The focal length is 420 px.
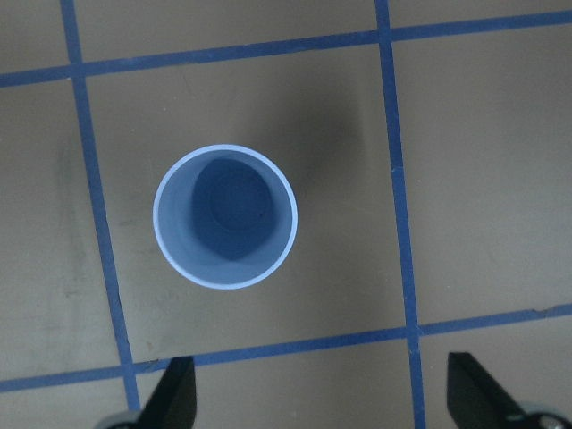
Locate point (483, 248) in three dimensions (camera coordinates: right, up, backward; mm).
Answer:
(160, -28, -340)

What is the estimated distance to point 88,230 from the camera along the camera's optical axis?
0.324m

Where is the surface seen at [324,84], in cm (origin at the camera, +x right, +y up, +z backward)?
(2.8, 10.0, -32.0)

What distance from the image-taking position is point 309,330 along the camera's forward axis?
341mm

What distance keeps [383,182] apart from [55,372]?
0.305 metres

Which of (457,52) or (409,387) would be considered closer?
(457,52)

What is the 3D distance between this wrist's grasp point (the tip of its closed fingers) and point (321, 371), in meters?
0.199

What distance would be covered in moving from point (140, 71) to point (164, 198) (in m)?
0.136

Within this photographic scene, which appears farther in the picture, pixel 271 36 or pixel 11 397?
pixel 11 397

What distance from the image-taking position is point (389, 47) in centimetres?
31.9

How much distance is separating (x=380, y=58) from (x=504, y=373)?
281mm

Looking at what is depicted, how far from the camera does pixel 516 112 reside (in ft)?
1.077

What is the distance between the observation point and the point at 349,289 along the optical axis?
0.338 metres

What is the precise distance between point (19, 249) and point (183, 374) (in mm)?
262

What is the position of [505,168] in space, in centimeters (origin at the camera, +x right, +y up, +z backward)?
(17.4, 3.7, -33.3)

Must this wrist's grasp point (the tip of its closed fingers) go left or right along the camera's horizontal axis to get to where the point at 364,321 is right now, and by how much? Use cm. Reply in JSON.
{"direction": "right", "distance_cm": 5.1}

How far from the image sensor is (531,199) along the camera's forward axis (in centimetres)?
33.7

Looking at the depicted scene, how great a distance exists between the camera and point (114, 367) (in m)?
0.337

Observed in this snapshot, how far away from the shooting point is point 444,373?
0.350 meters

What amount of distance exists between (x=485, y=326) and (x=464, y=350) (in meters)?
0.028

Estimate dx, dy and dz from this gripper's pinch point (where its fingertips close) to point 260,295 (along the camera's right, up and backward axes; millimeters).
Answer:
(-34, -8, -176)

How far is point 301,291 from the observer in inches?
13.27

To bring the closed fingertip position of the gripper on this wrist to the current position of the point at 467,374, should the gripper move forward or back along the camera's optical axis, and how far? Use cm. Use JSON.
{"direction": "back", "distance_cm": 3.1}

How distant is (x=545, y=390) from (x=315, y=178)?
0.888ft

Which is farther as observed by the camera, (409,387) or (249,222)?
(409,387)
